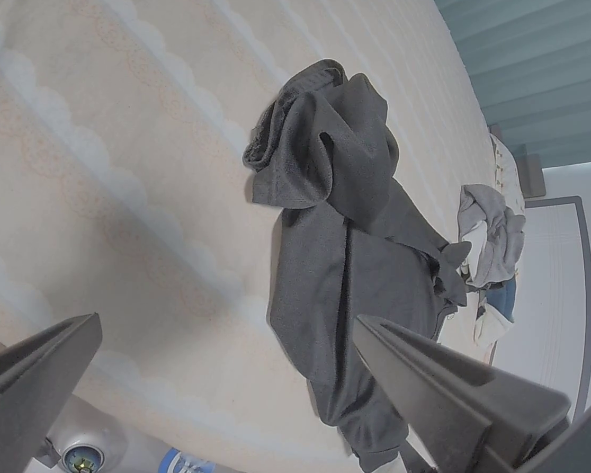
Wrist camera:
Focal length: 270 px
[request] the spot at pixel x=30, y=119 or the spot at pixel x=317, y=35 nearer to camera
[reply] The spot at pixel x=30, y=119.
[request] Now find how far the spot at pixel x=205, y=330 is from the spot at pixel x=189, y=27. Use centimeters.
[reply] 19.7 centimeters.
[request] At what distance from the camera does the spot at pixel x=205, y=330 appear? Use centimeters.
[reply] 15.7 centimeters.
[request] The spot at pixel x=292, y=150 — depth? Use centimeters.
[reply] 17.3 centimeters.
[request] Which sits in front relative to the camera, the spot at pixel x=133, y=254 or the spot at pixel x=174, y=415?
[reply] The spot at pixel x=133, y=254.
